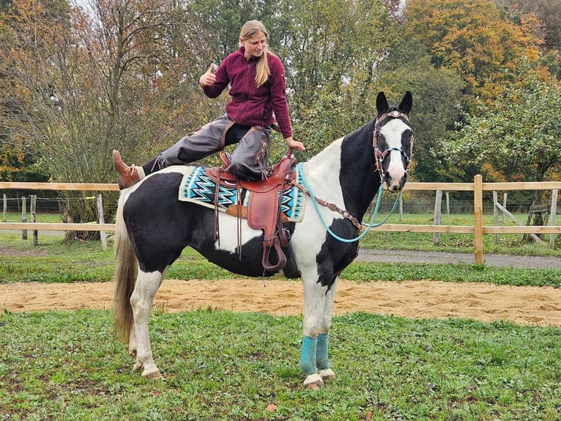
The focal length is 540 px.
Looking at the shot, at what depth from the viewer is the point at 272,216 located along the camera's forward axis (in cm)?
421

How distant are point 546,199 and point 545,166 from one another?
13086 millimetres

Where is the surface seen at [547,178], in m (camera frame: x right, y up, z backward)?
(13.55, 1.62, -27.23)

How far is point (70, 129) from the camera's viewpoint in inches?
563

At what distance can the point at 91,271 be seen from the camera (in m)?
9.48

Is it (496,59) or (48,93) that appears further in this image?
(496,59)

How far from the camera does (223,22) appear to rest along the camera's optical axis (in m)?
29.4

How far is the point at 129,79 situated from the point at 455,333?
41.1 feet

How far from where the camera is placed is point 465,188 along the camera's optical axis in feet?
34.8

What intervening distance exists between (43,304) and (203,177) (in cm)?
408

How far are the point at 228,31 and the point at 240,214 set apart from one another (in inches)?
1091

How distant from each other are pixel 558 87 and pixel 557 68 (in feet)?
63.5

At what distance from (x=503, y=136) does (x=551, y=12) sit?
1223 inches

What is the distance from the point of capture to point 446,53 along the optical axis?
1348 inches

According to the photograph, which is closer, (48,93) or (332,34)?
(48,93)

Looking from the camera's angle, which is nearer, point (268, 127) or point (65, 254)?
point (268, 127)

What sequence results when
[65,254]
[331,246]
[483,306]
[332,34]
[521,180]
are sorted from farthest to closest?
[521,180]
[332,34]
[65,254]
[483,306]
[331,246]

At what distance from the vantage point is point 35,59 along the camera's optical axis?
1435 centimetres

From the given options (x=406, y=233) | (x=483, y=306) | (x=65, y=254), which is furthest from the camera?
(x=406, y=233)

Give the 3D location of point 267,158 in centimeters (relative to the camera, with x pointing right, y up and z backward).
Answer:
(-11, 44, -458)

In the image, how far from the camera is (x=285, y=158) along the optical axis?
15.0 ft

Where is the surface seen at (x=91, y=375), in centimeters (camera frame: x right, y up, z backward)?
(-152, -133, -432)

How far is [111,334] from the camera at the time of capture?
5.54 m
